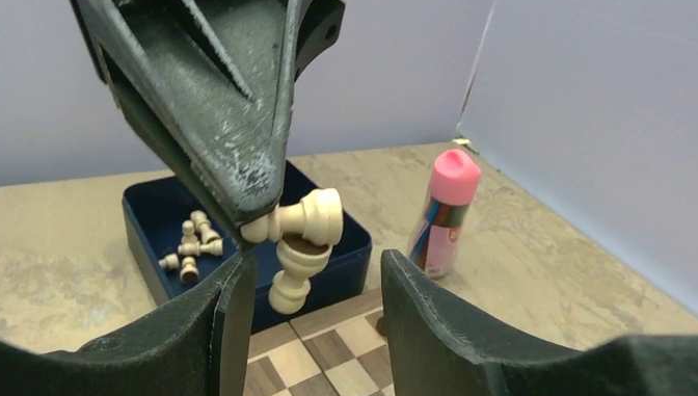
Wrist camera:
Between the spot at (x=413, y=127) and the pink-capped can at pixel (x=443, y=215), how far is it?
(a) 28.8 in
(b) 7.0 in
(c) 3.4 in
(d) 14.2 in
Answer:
(d)
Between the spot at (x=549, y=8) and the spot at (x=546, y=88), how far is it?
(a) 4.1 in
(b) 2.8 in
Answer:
(a)
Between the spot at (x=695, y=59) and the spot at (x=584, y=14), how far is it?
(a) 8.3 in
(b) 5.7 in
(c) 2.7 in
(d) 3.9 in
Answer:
(b)
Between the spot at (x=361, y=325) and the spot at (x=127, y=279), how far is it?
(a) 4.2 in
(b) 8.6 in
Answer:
(b)
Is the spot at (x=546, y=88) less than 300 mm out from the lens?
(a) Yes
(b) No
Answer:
(b)
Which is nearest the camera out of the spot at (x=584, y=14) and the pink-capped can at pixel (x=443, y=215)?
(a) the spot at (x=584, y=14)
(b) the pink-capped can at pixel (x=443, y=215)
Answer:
(b)
